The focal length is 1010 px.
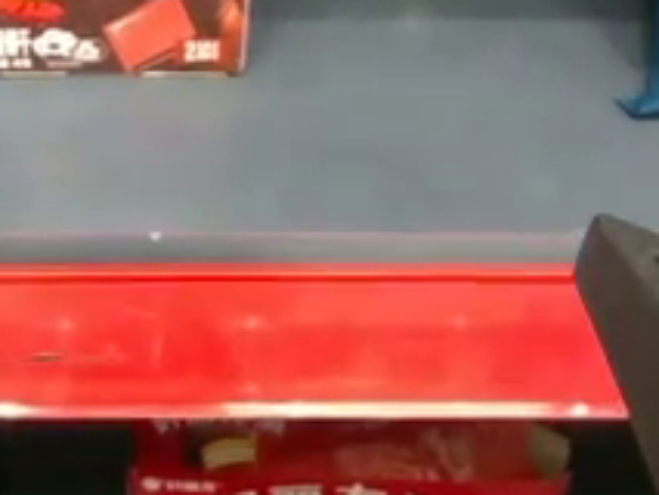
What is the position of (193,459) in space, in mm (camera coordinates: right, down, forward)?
(-85, 132, 616)

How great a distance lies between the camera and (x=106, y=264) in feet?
0.841

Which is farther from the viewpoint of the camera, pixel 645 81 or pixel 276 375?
pixel 645 81

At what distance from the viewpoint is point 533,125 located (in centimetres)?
33.3

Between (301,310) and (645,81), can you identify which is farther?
(645,81)

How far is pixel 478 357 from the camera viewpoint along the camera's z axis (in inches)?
10.82

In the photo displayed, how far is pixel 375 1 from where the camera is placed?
40.5cm

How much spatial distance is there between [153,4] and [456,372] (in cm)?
14.9

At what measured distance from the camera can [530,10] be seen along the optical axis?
1.338 feet

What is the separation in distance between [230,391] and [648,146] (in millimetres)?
150

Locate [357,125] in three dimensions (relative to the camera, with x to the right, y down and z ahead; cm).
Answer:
(0.7, -3.8, 32.4)

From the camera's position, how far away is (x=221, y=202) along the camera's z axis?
279 mm

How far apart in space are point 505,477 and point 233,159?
390mm

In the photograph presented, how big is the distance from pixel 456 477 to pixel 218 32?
374mm

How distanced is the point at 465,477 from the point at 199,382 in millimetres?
392

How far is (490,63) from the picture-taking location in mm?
366

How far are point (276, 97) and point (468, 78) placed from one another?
0.221 ft

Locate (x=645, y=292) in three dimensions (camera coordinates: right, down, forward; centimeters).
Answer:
(3.4, 0.5, 12.2)

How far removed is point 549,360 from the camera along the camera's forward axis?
278 millimetres

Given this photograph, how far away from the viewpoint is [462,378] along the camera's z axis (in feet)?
0.904
